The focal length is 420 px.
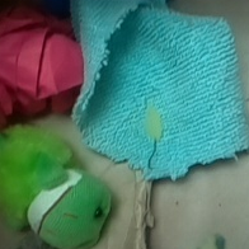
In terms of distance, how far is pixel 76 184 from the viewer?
6.77 inches

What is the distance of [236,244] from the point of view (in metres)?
0.188

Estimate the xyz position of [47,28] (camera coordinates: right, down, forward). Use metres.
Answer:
(-0.031, -0.039, 0.175)

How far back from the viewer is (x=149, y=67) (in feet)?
0.614

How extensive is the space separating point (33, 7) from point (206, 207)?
121 millimetres

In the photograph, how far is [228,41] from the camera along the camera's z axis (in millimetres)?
171

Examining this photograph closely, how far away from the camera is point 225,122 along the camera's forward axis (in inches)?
6.94

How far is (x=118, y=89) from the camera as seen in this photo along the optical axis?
0.625 feet

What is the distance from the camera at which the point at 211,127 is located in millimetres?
177

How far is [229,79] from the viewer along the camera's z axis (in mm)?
174

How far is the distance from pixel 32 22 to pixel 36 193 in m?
0.069

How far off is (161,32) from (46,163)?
0.073m

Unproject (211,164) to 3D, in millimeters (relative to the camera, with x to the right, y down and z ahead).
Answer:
(41, 19, 196)

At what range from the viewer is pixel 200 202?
19.3cm

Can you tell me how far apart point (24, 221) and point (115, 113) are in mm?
62

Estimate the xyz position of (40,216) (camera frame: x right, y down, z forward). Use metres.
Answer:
(-0.035, 0.037, 0.171)

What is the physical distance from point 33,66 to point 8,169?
4.4cm
